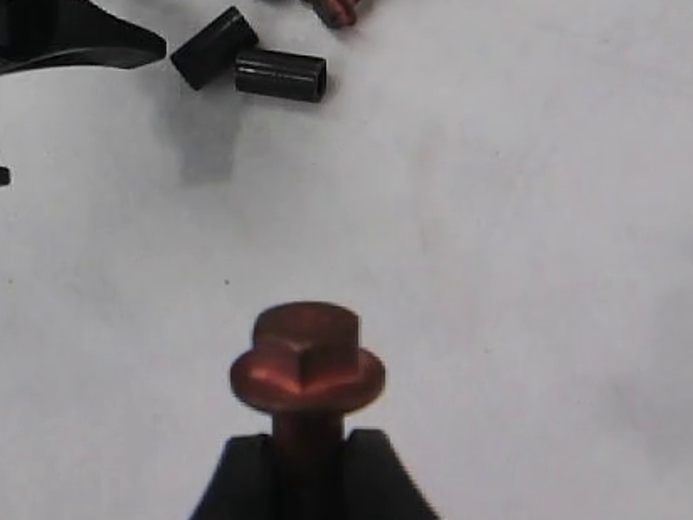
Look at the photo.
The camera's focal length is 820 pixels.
closer one? point 690,374 / point 61,256
Point 690,374 is nearer the lens.

Need depth of point 172,217 from the camera.
Estimated at 33.2 centimeters.

I want to know how far point 458,212 is from the camera.
The camera is 31.4 centimeters from point 458,212.

Point 110,384 is how far from point 335,49?
Just about 16.3 centimeters.

At what distance from the camera does point 325,0 appear?
That's 31.9 centimeters.

What's the z-distance of point 335,49 from the camera?
The depth is 33.0 centimeters.

what depth is point 110,384 at
Roughly 32.7 centimeters.

